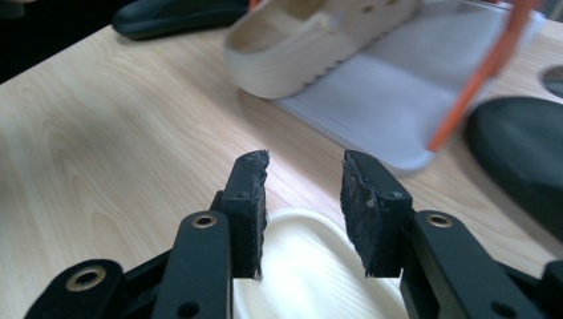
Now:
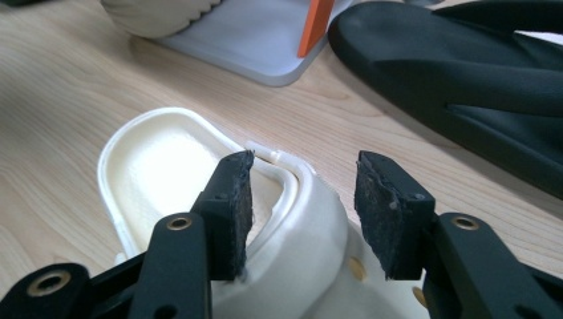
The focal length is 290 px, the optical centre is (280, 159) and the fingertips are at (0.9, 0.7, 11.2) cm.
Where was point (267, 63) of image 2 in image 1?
[388, 149]
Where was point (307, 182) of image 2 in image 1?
out of view
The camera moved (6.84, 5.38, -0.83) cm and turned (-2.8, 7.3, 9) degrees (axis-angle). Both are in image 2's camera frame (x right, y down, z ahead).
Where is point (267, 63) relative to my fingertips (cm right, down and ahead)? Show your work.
Match in image 1: (388, 149)
Lens distortion: small
With the camera's turn undone = (388, 149) rotated by (2.8, -7.3, -9) degrees = (344, 122)
Parallax in x = 344 − 267 = 77 px
Pixels from centre = 344 − 280 = 64 px
Depth = (focal length × move right − pixels from centre × move ahead) ÷ parallax = (290 × 6.84 − 64 × (-0.83)) ÷ 77 = (1983.6 − (-53.12)) ÷ 77 = 2036.72 ÷ 77 = 26.5 cm
Right of the camera = (x − centre x) × depth ÷ focal length = (267 − 280) × 26.5 ÷ 290 = -1.2 cm
Down from the camera = (y − centre y) × depth ÷ focal length = (63 − 159) × 26.5 ÷ 290 = -8.8 cm
Offset = (right, down, depth) − fingertips = (-1.2, -8.8, 26.5) − (0.9, 0.7, 11.2) = (-2.1, -9.5, 15.3) cm
Would the fingertips close on that exact spot? no
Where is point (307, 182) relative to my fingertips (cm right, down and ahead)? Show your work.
Match in image 1: out of view, so can't triangulate
Depth by eye ≈ 11.4 cm
Right of the camera = (x − centre x) × depth ÷ focal length = (307 − 280) × 11.4 ÷ 290 = 1.1 cm
Down from the camera = (y − centre y) × depth ÷ focal length = (182 − 159) × 11.4 ÷ 290 = 0.9 cm
Offset = (right, down, depth) − fingertips = (1.1, 0.9, 11.4) − (0.9, 0.7, 11.2) = (0.2, 0.2, 0.2) cm
Would the fingertips close on that exact spot? yes
